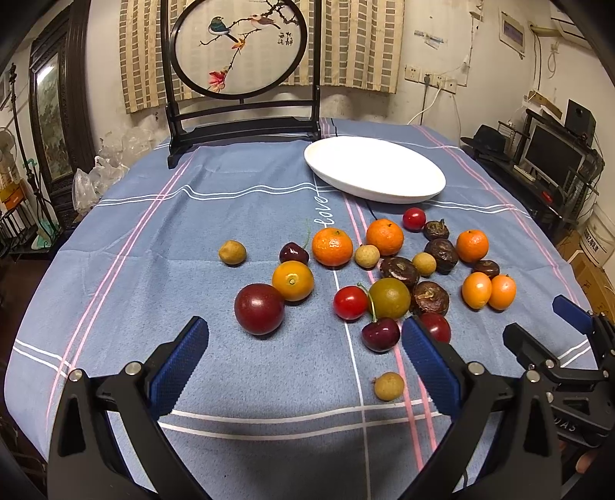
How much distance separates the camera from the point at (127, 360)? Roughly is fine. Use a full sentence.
Relative to the camera, the point at (127, 360) sits at a depth of 15 centimetres.
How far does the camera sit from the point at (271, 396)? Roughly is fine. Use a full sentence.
The range from the camera to the point at (271, 396) is 15 centimetres.
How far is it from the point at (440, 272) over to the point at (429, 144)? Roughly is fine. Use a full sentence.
Taking depth into account, the point at (440, 272) and the point at (429, 144) are 52 centimetres apart.
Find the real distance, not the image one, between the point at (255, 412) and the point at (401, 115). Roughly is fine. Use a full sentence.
As the crow flies, the point at (255, 412) to the point at (401, 115) is 138 centimetres.
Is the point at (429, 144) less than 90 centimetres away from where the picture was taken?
yes
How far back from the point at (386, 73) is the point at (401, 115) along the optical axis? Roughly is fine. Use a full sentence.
Behind the point at (386, 73), at a greater camera distance, sits the point at (401, 115), by 24 centimetres.
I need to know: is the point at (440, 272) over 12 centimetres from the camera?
yes
